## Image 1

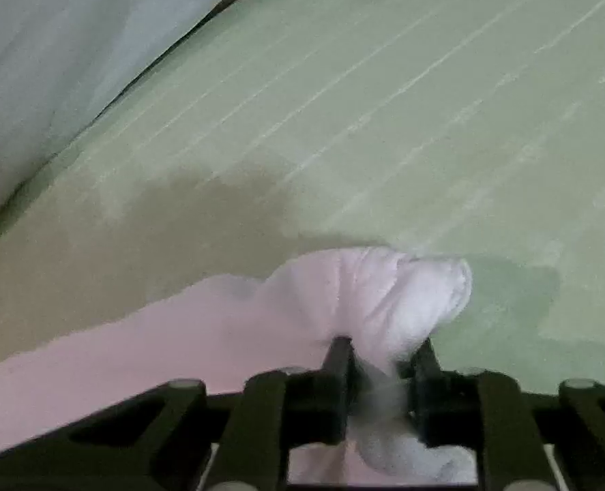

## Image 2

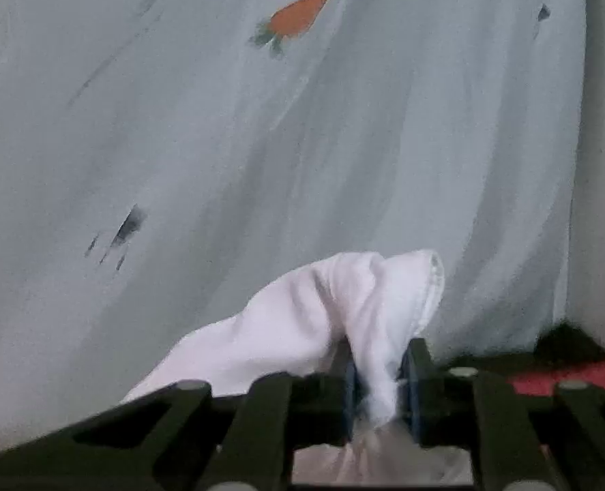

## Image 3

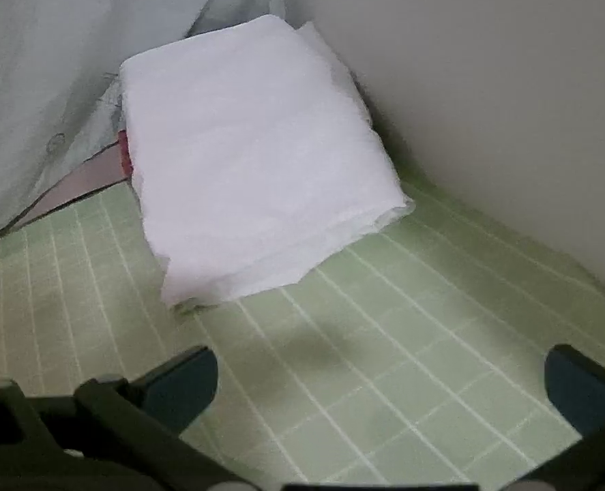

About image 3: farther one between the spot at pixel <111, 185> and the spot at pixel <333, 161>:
The spot at pixel <111, 185>.
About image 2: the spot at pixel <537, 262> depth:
56 centimeters.
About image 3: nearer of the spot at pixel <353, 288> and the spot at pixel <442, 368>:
The spot at pixel <442, 368>.
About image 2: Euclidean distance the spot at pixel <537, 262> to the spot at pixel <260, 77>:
39 centimeters.
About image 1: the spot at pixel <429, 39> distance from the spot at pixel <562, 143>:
13 centimeters.
